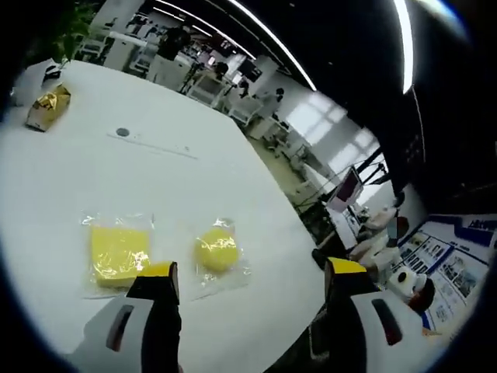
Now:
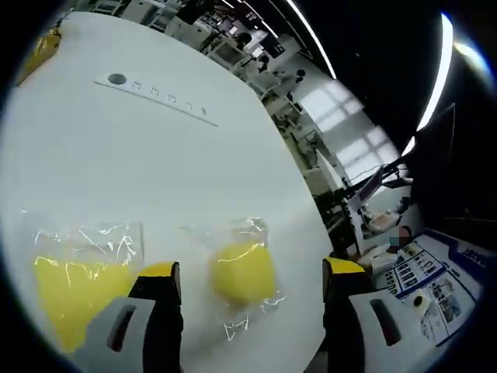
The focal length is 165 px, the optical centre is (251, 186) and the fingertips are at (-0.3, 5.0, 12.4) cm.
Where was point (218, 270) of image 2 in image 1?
[200, 250]
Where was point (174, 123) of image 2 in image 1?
[169, 161]
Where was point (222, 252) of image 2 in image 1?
[202, 237]
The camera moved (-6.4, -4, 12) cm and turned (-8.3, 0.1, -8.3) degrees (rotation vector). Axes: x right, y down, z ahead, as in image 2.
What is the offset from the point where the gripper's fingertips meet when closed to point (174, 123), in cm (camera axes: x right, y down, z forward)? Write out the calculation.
Same point in image 1: (169, 161)
Lens distortion: too large to triangulate
Depth by eye ≈ 24.7 cm
Right of the camera ≈ -13.4 cm
Down from the camera ≈ -11.0 cm
From the fingertips = (right, down, depth) − fingertips = (-13.4, -11.0, 24.7) − (-0.3, 5.0, 12.4) = (-13.1, -16.0, 12.3) cm
Between the fingers? no
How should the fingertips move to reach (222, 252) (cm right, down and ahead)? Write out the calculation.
Same point in image 1: (202, 237)
Lens distortion: small
Without the rotation = (202, 237) rotated by (8.3, -0.1, 8.3) degrees = (198, 205)
Disparity in y = 205 − 252 = -47 px
Pixels from centre = 205 − 186 = 19 px
Depth = (focal length × move down − pixels from centre × move ahead) / disparity = (165 × (-4) − 19 × 12) / (-47) = (-660 − 228) / (-47) = -888 / (-47) = 18.9 cm
Right of the camera ≈ -3.6 cm
Down from the camera ≈ 8.0 cm
From the fingertips = (right, down, depth) − fingertips = (-3.6, 8.0, 18.9) − (-0.3, 5.0, 12.4) = (-3.3, 3.0, 6.5) cm
Between the fingers? no
